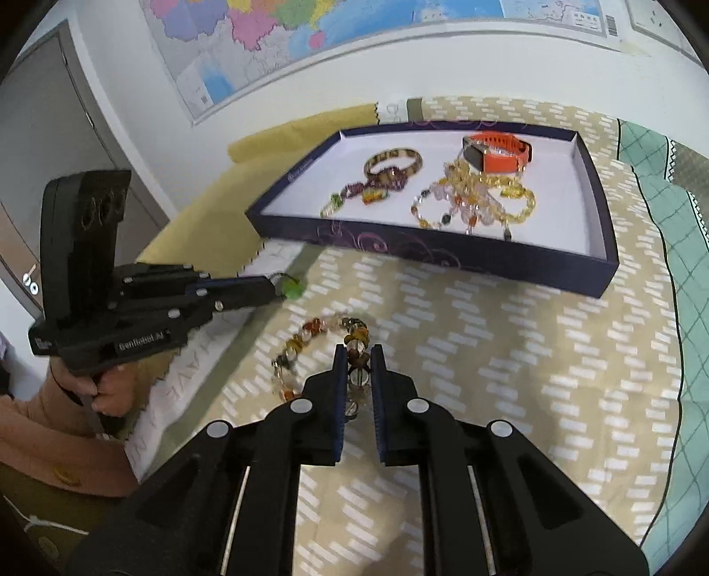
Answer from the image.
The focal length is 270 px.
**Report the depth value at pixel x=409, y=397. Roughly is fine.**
about 0.09 meters

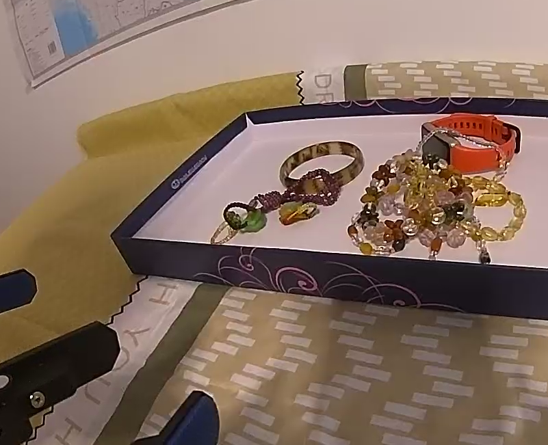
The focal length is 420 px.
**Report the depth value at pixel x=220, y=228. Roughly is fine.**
about 0.29 meters

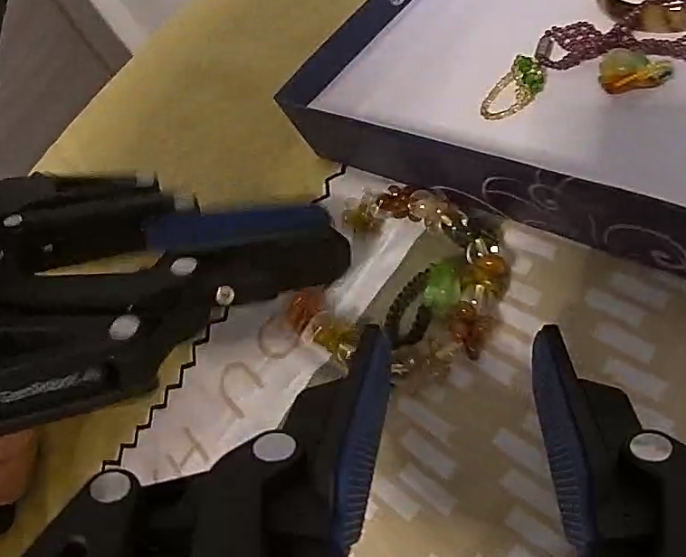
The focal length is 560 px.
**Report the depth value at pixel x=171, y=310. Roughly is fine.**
about 0.13 meters

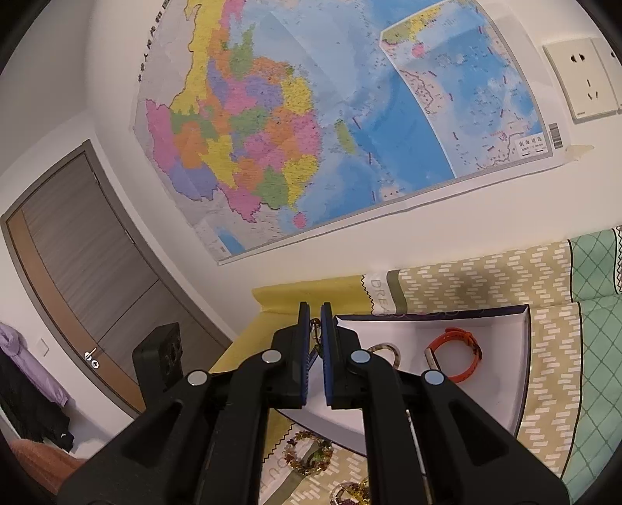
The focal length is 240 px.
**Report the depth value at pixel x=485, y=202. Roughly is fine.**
about 0.23 meters

